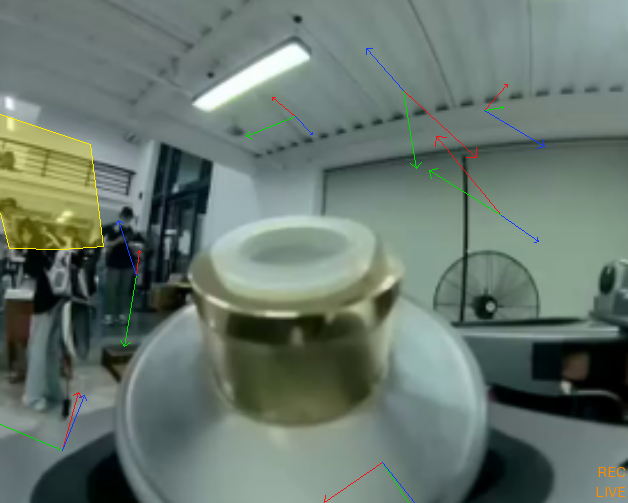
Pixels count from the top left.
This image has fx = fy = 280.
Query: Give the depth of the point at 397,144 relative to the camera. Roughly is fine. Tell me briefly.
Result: Its depth is about 2.9 metres.
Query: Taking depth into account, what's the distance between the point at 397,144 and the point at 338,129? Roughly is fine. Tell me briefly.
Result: approx 0.7 metres
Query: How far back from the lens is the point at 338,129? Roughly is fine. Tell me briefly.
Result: 3.2 metres.
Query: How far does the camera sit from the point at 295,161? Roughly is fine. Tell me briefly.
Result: The point at 295,161 sits about 3.7 metres away.
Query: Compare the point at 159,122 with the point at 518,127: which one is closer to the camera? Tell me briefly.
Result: Pretty sure it's the point at 518,127.
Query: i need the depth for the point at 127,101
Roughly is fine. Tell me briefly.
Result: 2.5 metres.
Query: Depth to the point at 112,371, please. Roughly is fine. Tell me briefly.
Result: 2.2 metres, roughly.
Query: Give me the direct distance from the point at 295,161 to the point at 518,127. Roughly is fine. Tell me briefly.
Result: Best guess: 2.6 metres.
